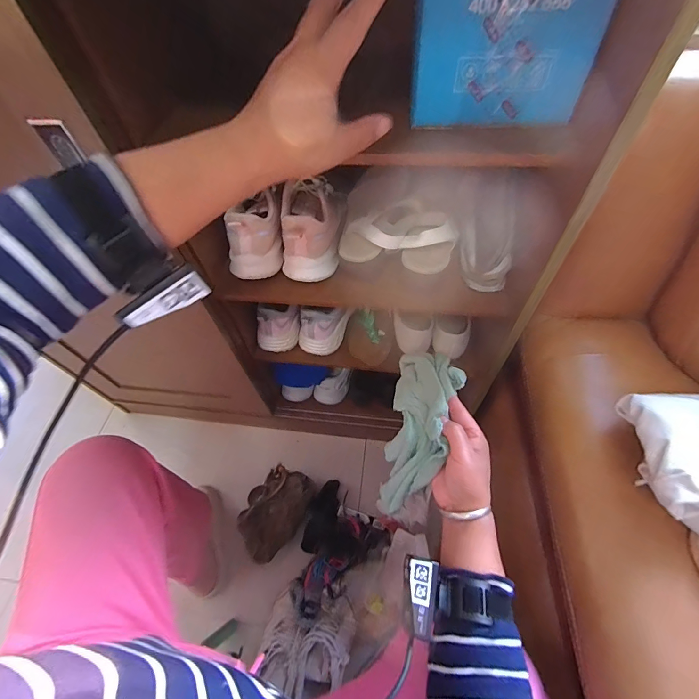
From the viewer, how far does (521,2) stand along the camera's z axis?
0.296 m

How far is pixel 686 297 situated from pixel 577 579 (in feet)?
1.251

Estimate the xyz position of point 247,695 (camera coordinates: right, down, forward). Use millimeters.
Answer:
(-85, 286, 289)

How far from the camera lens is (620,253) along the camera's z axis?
0.514 metres

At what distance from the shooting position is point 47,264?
218 millimetres

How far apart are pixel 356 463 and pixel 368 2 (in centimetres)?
90.0

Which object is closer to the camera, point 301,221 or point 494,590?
point 494,590

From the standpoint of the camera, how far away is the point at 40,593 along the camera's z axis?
423mm

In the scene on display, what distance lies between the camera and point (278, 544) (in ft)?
2.637

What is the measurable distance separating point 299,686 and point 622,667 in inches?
23.08

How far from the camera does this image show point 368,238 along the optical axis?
0.523 m

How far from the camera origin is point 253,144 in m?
0.255

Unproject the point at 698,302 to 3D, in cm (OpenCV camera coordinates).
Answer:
(44.5, -6.0, 44.7)

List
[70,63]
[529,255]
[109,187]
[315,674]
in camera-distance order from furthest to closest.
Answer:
1. [315,674]
2. [529,255]
3. [70,63]
4. [109,187]

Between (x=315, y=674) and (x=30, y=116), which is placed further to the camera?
(x=315, y=674)

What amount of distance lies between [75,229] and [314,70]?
0.648 feet

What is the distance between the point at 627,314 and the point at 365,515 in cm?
66.4

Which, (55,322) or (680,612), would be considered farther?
(680,612)

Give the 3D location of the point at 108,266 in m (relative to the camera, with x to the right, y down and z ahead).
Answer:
(-0.166, -0.057, 0.242)

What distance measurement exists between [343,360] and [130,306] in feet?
1.735

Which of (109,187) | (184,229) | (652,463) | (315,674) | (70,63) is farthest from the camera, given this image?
(315,674)

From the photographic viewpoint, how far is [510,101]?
35.9 cm

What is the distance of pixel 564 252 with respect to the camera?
0.386m
